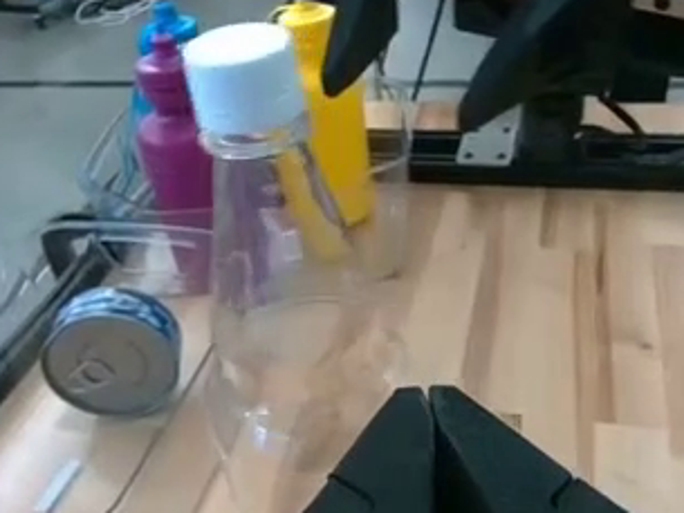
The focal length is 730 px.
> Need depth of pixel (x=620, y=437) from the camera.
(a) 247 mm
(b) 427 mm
(b) 427 mm
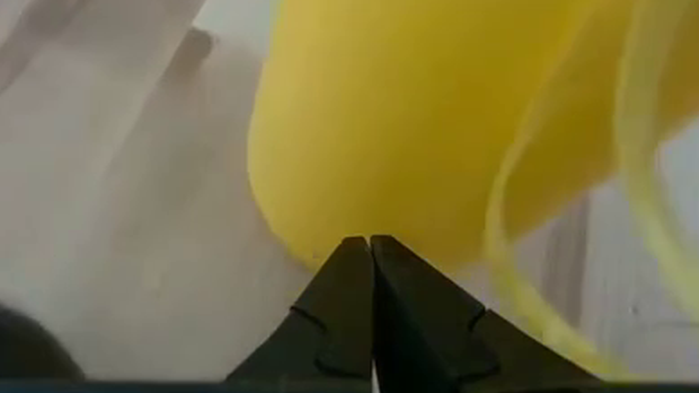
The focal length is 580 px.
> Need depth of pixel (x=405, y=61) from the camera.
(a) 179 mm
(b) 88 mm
(b) 88 mm
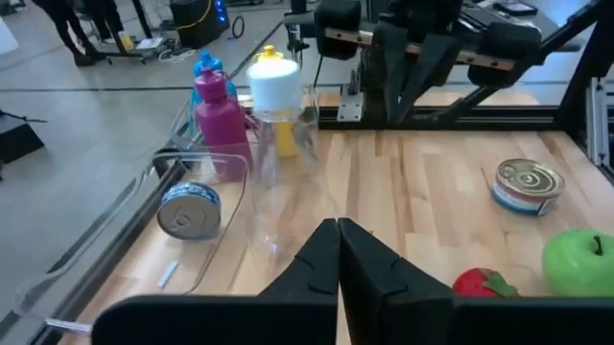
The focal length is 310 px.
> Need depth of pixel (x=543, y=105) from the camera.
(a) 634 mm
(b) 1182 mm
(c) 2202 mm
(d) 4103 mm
(a) 634 mm
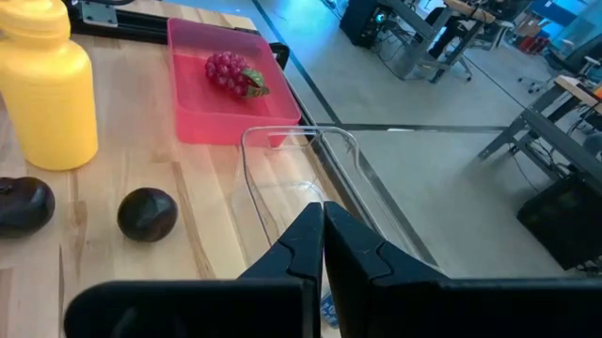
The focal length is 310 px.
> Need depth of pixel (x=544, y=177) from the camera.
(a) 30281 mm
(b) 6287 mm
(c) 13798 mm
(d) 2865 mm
(d) 2865 mm
